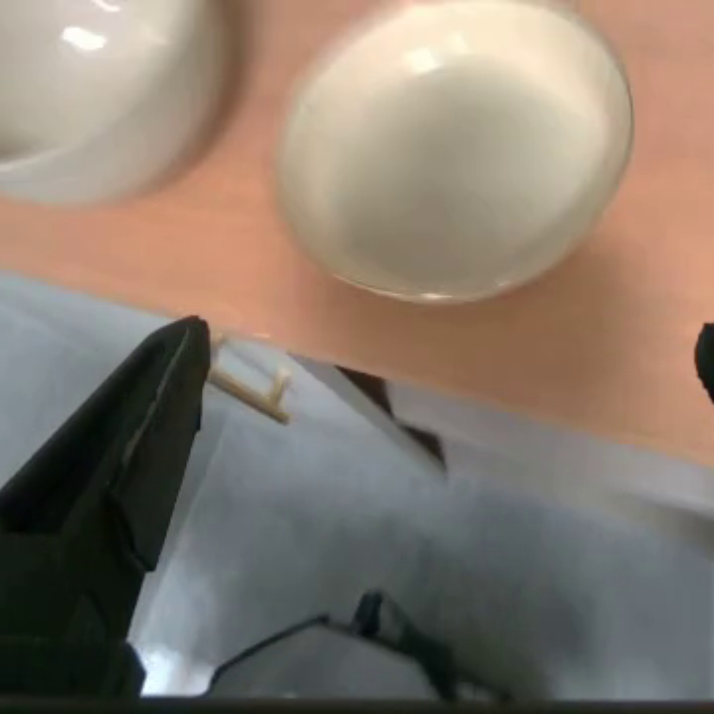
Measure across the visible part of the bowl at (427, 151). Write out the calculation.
Actual size ≈ 15.8 cm
Edges: (280, 151), (629, 151)
Apparent size = 629 − 280 = 349 px
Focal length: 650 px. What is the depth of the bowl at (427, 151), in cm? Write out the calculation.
Depth = focal length × actual size / apparent size = 650 × 15.8 / 349 = 29.4 cm
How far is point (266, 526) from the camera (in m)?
1.022
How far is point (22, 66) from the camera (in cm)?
31.1
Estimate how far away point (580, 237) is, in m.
0.271
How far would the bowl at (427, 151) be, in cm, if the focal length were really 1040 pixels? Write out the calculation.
Depth = focal length × actual size / apparent size = 1040 × 15.8 / 349 = 47.1 cm
